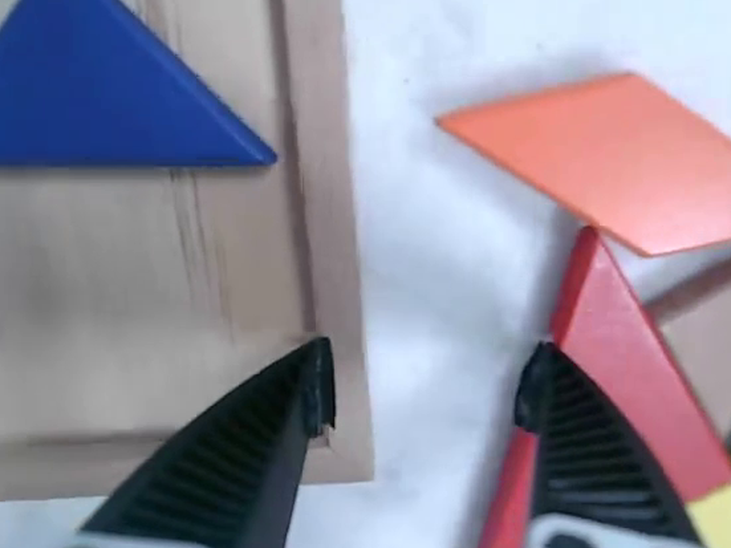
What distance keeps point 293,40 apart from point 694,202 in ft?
0.272

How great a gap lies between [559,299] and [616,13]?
0.183 feet

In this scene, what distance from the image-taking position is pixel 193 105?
115 mm

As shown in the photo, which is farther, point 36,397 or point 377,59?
point 36,397

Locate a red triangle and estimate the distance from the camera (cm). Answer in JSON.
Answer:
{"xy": [625, 369], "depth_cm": 12.5}

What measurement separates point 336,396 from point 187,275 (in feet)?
0.139

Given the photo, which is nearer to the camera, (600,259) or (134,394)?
(600,259)

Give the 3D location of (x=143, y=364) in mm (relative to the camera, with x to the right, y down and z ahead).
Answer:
(-51, 21, 139)

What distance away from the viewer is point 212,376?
0.139 meters

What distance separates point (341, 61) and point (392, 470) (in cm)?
9.4

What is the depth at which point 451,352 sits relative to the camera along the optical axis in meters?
0.134

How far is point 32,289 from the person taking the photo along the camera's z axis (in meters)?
0.135

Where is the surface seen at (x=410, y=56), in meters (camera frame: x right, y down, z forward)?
(0.009, -0.041, 0.115)

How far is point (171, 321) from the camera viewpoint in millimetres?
135

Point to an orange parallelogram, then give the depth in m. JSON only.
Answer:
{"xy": [625, 158], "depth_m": 0.115}

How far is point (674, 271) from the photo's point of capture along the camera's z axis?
0.125 meters

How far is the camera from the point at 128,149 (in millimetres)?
118

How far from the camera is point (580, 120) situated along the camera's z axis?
11.3 cm

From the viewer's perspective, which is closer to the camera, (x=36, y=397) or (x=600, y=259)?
(x=600, y=259)
